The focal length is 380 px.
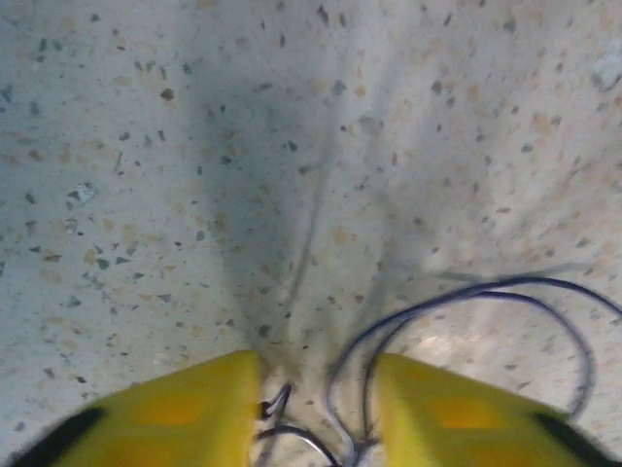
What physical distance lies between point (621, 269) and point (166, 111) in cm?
11.8

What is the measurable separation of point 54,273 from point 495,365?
0.367ft

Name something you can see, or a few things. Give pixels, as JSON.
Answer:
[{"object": "dark strand", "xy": [524, 282]}]

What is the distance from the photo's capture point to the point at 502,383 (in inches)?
4.07

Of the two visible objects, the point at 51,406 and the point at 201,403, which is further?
the point at 51,406

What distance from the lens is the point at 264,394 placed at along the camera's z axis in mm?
97

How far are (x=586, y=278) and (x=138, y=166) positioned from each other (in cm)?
11.3

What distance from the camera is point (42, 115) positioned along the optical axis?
0.08m

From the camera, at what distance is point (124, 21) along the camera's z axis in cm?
7.3

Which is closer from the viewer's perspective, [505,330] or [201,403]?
[201,403]

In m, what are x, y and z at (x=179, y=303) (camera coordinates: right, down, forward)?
(-0.031, 0.016, 0.089)

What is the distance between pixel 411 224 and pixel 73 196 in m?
0.08

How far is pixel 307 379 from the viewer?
0.10 metres

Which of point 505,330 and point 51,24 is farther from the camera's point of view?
point 505,330

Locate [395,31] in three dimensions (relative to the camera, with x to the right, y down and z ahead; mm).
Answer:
(18, -42, 79)

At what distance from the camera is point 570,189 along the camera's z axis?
0.09 metres

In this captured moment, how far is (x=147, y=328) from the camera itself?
0.09 metres

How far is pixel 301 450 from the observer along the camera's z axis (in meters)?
0.10
